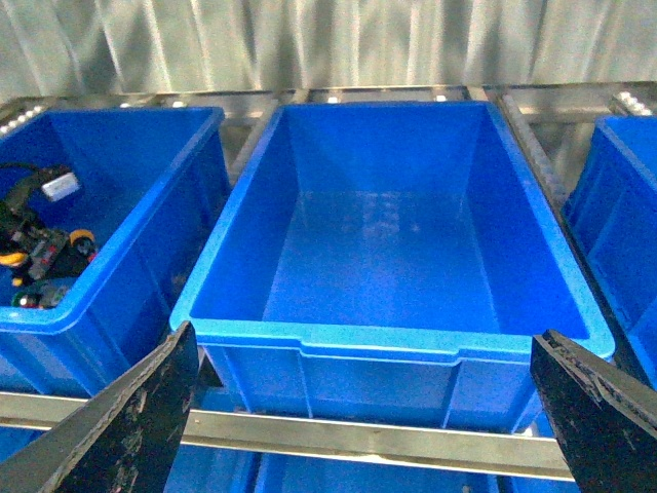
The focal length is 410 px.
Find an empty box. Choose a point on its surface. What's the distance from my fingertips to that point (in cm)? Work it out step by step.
Where the fingertips would meet: pixel (360, 343), depth ≈ 10.0 cm
Empty box: pixel (462, 344), depth ≈ 30.7 cm
Forward = object depth - fingertip depth = 30.7 - 10.0 = 20.7 cm
Right of the fingertips ≈ 9.3 cm
Down from the fingertips ≈ 4.8 cm
Straight-line distance = sqrt(forward^2 + right^2 + down^2) = sqrt(20.7^2 + 9.3^2 + 4.8^2) = 23.2 cm
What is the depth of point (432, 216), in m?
0.717
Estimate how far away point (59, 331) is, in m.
0.354
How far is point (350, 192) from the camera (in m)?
0.795
